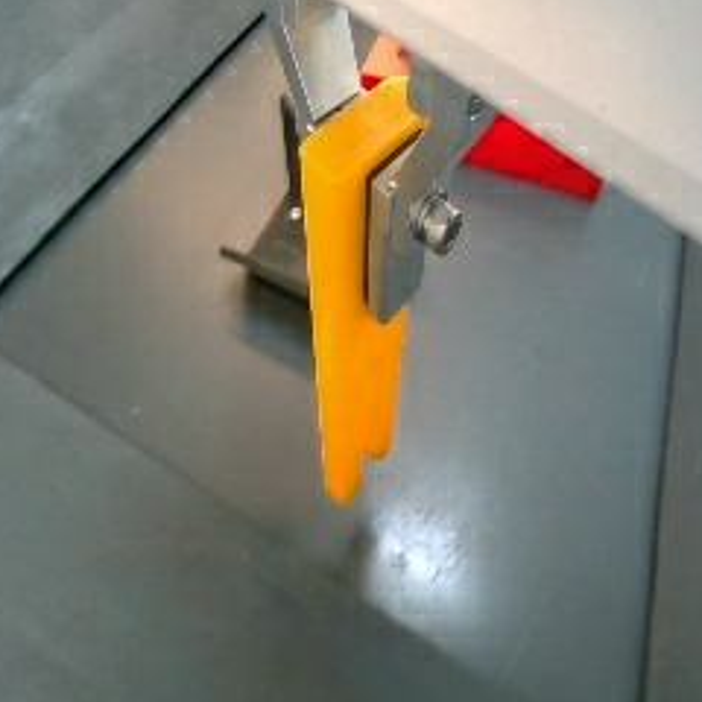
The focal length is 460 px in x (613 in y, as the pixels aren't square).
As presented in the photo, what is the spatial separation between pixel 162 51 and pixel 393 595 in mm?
468

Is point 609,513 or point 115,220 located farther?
point 115,220

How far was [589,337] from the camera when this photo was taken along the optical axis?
34.8cm

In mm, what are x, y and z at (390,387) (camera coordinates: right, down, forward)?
(17, 12, 200)

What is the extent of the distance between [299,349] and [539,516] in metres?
0.186

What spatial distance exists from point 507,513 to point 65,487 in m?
0.273

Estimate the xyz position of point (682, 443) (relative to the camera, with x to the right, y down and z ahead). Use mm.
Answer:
(212, 44, 291)

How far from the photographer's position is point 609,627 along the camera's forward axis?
257mm

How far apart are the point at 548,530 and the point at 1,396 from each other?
14.66 inches

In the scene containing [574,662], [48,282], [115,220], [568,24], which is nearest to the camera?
[568,24]

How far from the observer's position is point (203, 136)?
1.535ft

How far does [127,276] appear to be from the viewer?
38.2 cm

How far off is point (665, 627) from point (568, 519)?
62 millimetres

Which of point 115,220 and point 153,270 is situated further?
point 115,220

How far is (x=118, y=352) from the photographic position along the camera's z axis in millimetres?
346

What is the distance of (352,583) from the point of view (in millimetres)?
269

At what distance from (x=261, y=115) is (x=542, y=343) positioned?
33.1 centimetres

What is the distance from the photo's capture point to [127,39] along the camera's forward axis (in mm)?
461

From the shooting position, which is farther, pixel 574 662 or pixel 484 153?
pixel 484 153

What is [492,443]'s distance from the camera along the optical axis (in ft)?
1.015

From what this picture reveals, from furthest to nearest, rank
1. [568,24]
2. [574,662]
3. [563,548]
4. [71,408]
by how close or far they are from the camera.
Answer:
1. [71,408]
2. [563,548]
3. [574,662]
4. [568,24]

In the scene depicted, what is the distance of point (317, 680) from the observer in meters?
0.220

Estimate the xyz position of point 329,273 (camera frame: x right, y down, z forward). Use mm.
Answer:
(-7, -18, 139)
